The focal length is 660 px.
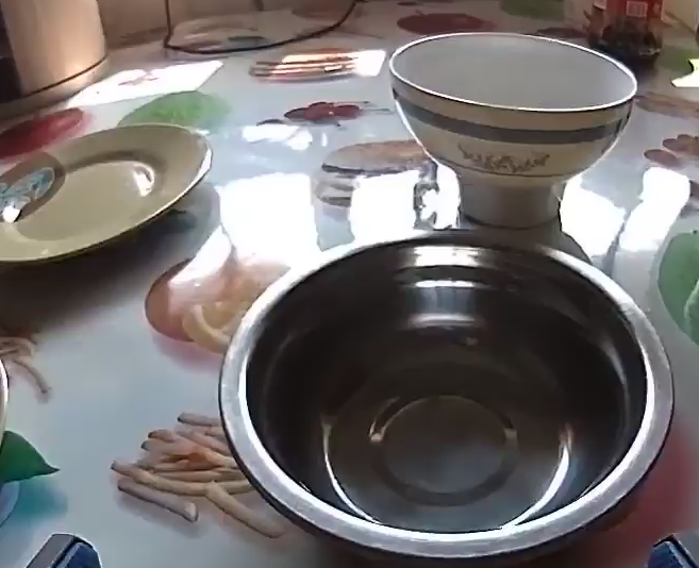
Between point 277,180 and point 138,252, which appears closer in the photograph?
point 138,252

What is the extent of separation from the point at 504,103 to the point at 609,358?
0.171 meters

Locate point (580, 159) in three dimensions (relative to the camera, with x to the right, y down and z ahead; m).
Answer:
(0.094, -0.053, 0.254)

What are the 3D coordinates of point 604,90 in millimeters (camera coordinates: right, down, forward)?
(120, -94, 287)

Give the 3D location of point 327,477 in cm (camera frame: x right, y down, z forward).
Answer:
(-0.7, 5.9, 19.5)

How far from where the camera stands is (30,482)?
0.671 feet

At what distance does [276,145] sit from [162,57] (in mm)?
266

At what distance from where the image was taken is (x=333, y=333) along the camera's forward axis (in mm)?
219

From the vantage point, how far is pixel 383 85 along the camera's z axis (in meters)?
0.462

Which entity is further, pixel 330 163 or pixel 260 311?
pixel 330 163

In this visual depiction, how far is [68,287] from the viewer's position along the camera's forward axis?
0.970 ft

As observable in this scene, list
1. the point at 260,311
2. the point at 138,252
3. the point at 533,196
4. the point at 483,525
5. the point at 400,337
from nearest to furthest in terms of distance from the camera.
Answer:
1. the point at 483,525
2. the point at 260,311
3. the point at 400,337
4. the point at 533,196
5. the point at 138,252

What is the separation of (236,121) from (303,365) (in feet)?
0.868

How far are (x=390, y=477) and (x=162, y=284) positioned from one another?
14.8 cm

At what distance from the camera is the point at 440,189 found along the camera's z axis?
13.10 inches

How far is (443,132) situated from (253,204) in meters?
0.120

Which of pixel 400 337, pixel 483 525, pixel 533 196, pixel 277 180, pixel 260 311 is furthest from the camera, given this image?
pixel 277 180

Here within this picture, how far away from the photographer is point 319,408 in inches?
8.26

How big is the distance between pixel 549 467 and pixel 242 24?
0.597 meters

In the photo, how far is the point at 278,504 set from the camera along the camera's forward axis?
14.9 cm

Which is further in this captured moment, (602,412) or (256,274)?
(256,274)

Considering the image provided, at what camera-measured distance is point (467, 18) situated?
0.610m

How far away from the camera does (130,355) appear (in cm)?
25.2
